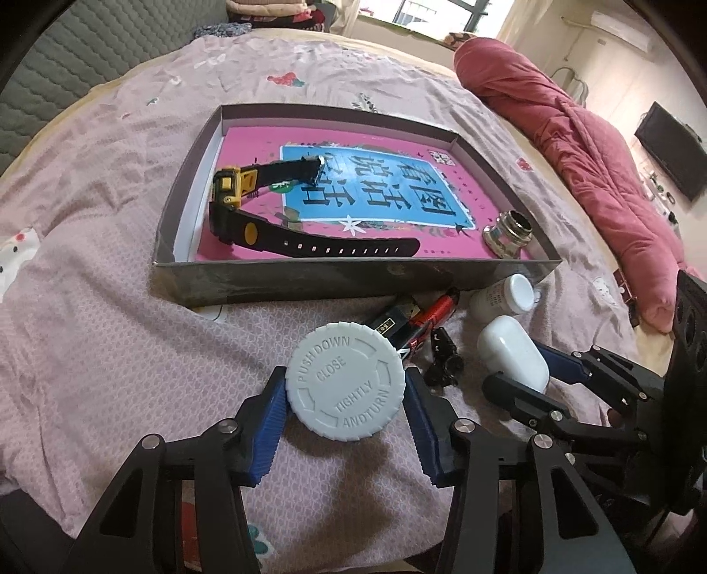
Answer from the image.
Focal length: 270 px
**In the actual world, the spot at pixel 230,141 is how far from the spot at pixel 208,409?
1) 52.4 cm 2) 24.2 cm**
2

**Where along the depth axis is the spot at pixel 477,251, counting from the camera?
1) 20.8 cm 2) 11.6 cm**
1

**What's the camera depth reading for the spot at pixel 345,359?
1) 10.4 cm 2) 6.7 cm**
1

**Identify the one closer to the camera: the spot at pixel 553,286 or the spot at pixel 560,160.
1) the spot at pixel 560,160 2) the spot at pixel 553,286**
2

